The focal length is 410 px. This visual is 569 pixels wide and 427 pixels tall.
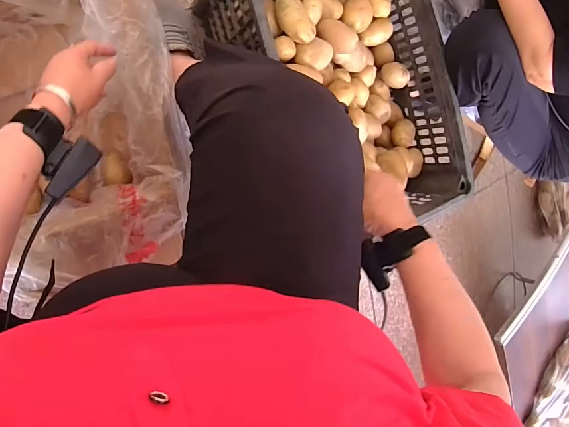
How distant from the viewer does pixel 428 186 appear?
714mm

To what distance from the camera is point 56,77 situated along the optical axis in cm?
34.4

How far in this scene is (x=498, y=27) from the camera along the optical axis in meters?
0.50

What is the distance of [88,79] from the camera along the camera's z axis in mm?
362

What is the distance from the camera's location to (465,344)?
1.313 feet

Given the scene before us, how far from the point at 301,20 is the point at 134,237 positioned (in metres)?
0.37

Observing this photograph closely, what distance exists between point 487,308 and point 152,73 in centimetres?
116.8

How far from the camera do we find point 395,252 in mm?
487

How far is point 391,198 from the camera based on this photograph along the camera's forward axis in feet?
1.60

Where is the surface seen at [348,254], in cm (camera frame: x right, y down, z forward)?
(6.1, 3.9, 38.4)

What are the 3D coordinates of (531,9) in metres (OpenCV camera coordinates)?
(0.377, -0.269, 0.462)

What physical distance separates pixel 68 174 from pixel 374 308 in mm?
784

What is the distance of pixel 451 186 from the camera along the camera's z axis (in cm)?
68.3

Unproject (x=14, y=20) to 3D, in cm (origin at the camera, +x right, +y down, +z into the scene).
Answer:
(-44.6, -31.5, 51.8)

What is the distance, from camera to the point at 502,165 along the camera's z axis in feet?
3.67
